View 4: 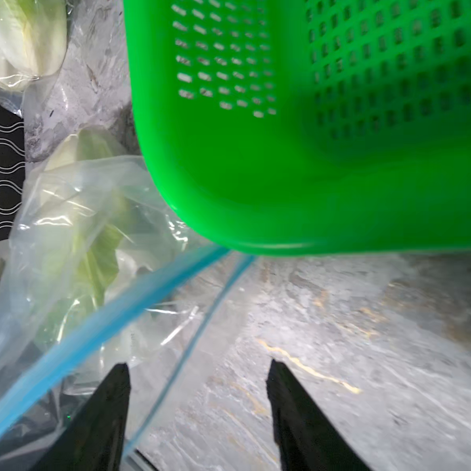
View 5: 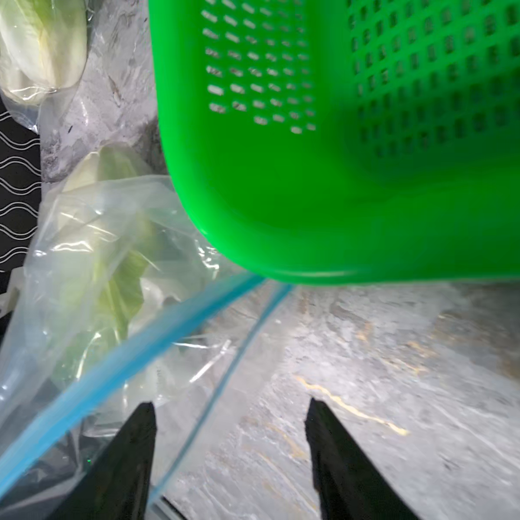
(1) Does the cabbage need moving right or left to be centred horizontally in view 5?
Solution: right
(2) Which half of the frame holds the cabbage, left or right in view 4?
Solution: left
